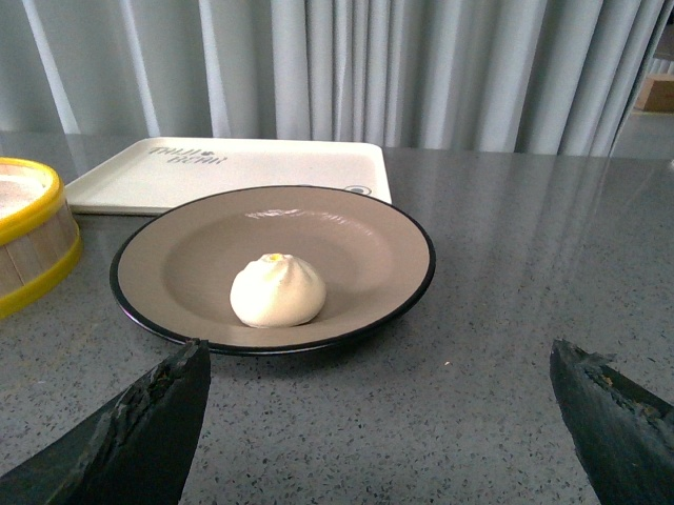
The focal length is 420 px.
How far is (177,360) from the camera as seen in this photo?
8.6 cm

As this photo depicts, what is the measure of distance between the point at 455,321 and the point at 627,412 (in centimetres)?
23.7

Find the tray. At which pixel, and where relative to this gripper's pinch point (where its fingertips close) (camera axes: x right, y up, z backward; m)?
(263, 168), offset (-0.115, 0.151, -0.508)

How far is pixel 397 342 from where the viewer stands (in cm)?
28.9

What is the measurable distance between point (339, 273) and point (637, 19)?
1.904 feet

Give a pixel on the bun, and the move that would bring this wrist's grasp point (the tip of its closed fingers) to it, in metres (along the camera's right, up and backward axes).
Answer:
(278, 291), offset (-0.041, 0.003, -0.137)

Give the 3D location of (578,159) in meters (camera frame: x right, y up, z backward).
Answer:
(0.391, 0.160, -0.675)

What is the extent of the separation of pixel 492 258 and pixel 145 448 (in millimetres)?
368

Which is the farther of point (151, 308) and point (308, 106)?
point (308, 106)

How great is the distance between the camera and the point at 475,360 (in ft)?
0.90

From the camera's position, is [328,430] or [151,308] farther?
[151,308]

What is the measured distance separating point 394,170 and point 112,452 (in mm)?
589

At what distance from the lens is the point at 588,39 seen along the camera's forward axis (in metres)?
0.59

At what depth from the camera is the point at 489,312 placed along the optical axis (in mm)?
320

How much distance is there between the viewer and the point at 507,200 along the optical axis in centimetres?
52.0

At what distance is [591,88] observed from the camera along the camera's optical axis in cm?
63.6

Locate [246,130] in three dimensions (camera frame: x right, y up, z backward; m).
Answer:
(-0.156, 0.219, -0.724)

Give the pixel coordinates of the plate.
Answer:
(358,237)

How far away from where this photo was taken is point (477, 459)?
0.697 ft

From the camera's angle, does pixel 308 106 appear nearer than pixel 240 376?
No
